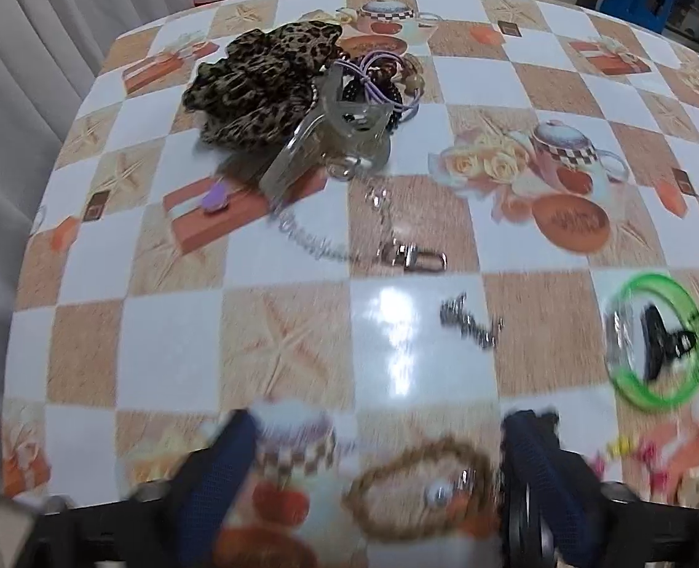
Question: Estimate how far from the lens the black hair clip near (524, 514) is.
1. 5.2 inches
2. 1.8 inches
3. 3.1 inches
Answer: 1. 5.2 inches

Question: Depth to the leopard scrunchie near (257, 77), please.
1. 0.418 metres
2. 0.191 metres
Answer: 2. 0.191 metres

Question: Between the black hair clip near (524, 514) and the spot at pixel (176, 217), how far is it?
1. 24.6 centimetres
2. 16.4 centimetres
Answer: 1. 24.6 centimetres

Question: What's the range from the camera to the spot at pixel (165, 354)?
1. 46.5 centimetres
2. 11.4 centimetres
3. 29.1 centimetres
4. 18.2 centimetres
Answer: 4. 18.2 centimetres

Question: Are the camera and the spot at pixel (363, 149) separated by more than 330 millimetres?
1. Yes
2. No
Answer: 2. No

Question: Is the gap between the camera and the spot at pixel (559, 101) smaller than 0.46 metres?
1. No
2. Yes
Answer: 2. Yes

